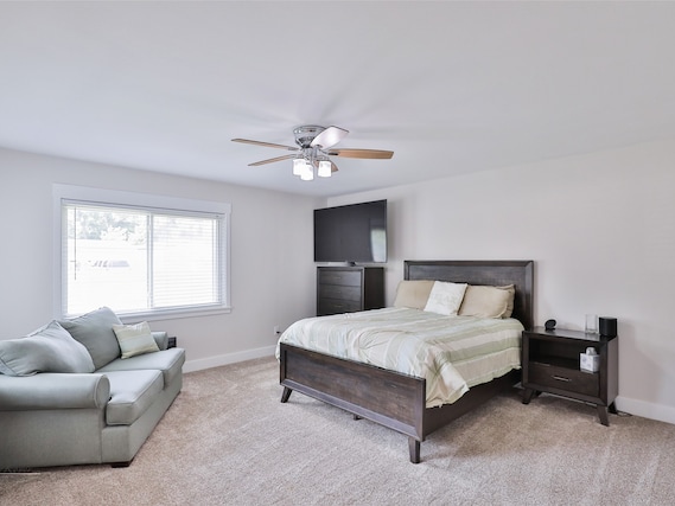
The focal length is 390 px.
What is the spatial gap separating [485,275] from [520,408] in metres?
1.42

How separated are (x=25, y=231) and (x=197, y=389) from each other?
7.27 feet

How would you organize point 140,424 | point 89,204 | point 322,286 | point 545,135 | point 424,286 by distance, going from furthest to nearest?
1. point 322,286
2. point 424,286
3. point 89,204
4. point 545,135
5. point 140,424

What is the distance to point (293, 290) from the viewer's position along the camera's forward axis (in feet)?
19.1

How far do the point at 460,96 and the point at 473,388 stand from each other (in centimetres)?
218

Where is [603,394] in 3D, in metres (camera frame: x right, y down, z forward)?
(2.17, 1.16, 3.24)

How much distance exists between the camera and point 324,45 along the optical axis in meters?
1.80

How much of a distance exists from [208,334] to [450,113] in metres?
3.77

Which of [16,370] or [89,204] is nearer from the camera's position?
[16,370]

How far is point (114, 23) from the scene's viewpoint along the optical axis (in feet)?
5.23

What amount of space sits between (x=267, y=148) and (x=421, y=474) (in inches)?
109

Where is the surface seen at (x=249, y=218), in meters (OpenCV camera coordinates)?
(-1.21, -0.47, 5.23)

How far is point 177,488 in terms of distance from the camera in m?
2.22

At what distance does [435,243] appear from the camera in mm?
4893

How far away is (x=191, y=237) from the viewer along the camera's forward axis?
474 cm

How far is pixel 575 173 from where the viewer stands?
3.82 m

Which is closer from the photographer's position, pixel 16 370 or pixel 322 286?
pixel 16 370

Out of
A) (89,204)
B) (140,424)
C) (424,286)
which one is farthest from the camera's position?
(424,286)

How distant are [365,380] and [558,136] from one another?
2502mm

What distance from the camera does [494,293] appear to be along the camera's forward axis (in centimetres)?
405

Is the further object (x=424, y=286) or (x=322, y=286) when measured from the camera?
(x=322, y=286)

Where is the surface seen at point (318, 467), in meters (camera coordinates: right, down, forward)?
(-0.13, 1.40, 2.50)

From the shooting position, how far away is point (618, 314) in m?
3.58
